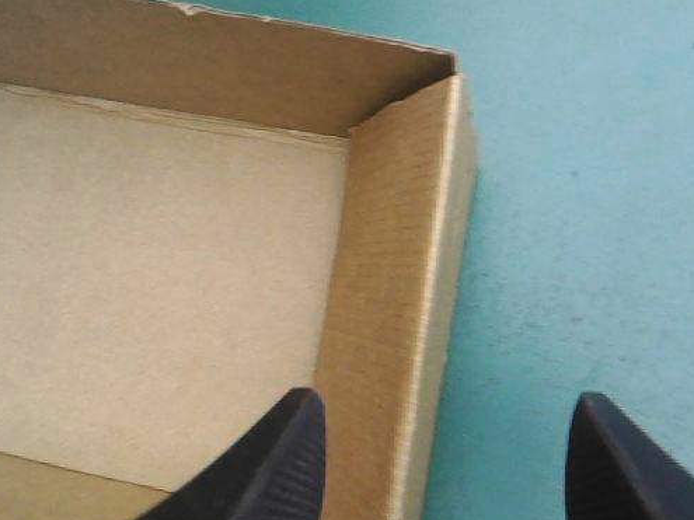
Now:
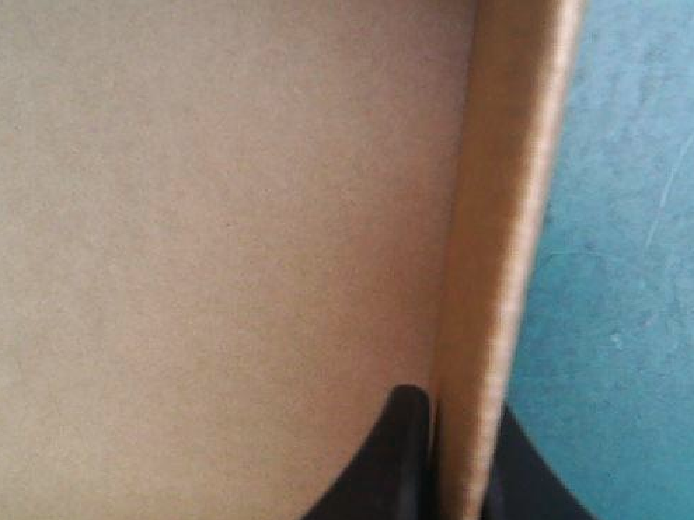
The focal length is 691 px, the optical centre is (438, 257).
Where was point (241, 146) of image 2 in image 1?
[98, 406]
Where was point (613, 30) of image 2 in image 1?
[306, 351]
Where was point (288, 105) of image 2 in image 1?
[126, 385]
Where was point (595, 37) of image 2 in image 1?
[297, 354]
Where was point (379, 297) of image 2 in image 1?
[162, 498]
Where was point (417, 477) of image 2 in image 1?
on the gripper
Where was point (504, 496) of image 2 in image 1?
on the gripper
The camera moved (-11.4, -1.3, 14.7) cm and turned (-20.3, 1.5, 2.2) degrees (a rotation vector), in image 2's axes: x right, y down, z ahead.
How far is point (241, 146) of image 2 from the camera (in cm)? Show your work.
Same point in image 1: (98, 406)
Lens distortion: small
Corrected for the turn = (98, 406) rotated by (20.3, -1.5, -2.2) degrees = (82, 172)
Parallax in x = 82 − 241 = -159 px
Pixels from centre = 82 − 438 = -356 px
Depth = (focal length × move right − pixels from centre × move ahead) ÷ parallax = (691 × (-11.4) − (-356) × 14.7) ÷ (-159) = (-7877.4 − (-5233.2)) ÷ (-159) = -2644.2 ÷ (-159) = 16.6 cm
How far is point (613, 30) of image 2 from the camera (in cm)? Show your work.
Same point in image 1: (306, 351)
Lens distortion: small
Corrected for the turn = (306, 351) rotated by (20.3, -1.5, -2.2) degrees = (284, 109)
Parallax in x = 284 − 613 = -329 px
Pixels from centre = 284 − 438 = -154 px
Depth = (focal length × move right − pixels from centre × move ahead) ÷ parallax = (691 × (-11.4) − (-154) × 14.7) ÷ (-329) = (-7877.4 − (-2263.8)) ÷ (-329) = -5613.6 ÷ (-329) = 17.1 cm
